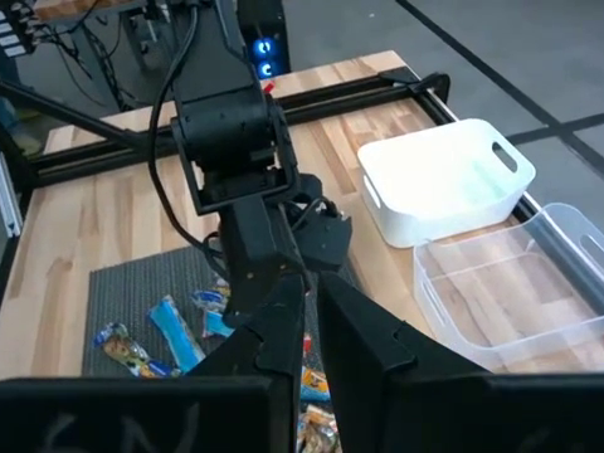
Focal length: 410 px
[request] The spot at (84, 346): more than 100 centimeters from the lens or not? Write 1 for yes and 0 for no.
[reply] 0
[request] Which of the spot at (456, 365) and the spot at (456, 249) is the camera farther from?
[reply] The spot at (456, 249)
[request] Distance of the spot at (268, 320) from the lens?
[reply] 8 centimeters
[request] depth from camera for the spot at (274, 64)
[reply] 208 centimeters
[request] From where this photo was taken, how far away is the spot at (137, 320)?
[reply] 51 centimeters
[request] camera to the spot at (220, 210) distance pls
[reply] 30 centimeters
